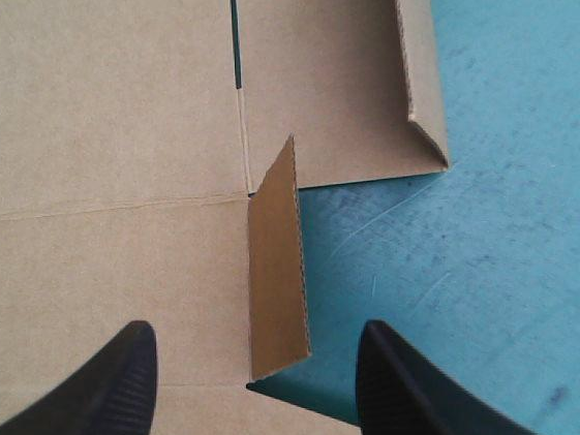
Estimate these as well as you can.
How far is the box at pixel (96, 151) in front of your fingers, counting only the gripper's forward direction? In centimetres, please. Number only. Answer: 19.5
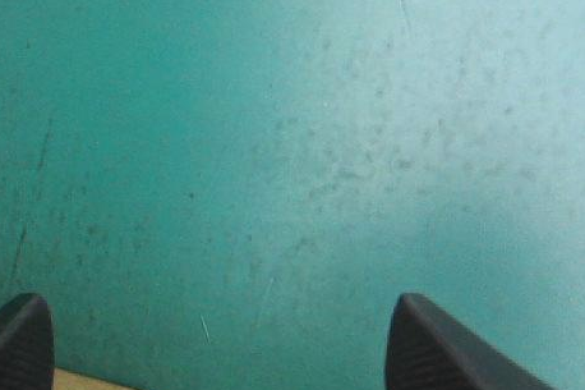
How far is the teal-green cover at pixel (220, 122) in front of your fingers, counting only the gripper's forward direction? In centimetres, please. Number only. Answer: 15.0
